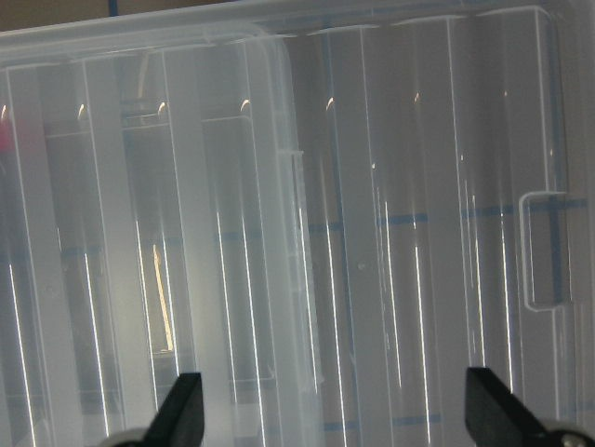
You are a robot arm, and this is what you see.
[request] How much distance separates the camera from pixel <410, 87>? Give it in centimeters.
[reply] 48.2
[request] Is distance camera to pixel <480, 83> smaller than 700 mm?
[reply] Yes.
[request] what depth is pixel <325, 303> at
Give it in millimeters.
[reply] 502
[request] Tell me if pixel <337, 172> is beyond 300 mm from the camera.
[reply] Yes.
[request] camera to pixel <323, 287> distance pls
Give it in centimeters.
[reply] 50.1
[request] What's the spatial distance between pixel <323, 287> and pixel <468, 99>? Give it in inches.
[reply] 10.5
